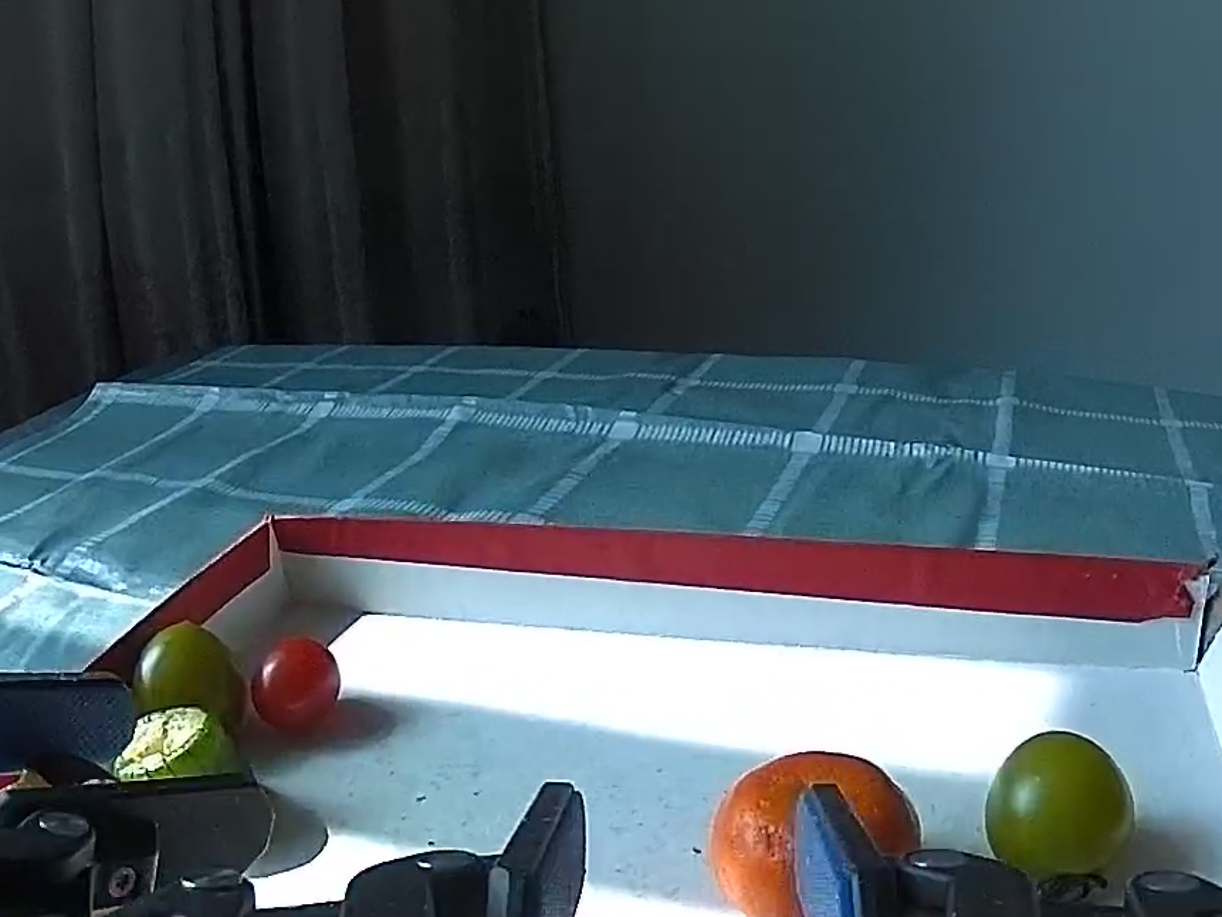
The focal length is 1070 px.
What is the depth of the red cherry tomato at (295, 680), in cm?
30.0
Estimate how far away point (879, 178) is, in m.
1.122
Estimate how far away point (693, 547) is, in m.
0.326
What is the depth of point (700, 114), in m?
1.203
